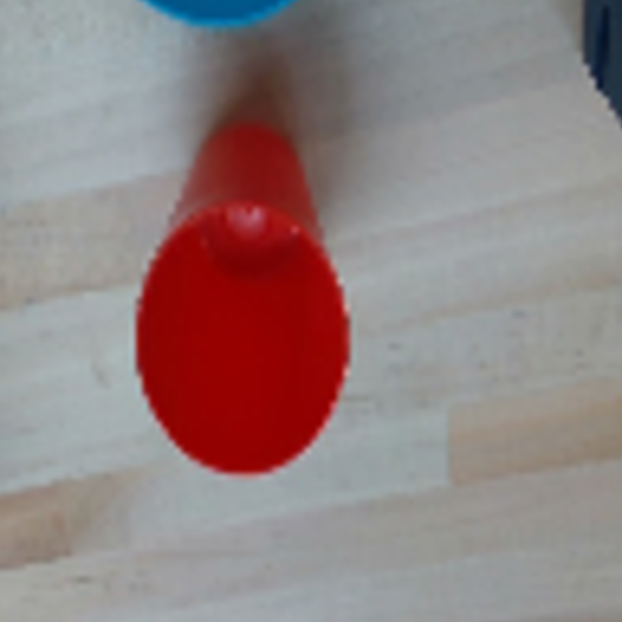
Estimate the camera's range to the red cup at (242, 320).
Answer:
about 13.2 in
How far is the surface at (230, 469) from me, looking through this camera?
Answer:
about 10.9 in
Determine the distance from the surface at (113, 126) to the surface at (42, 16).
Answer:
about 1.6 in
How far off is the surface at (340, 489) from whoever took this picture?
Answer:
about 15.8 in
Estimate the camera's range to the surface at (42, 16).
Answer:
about 12.4 in
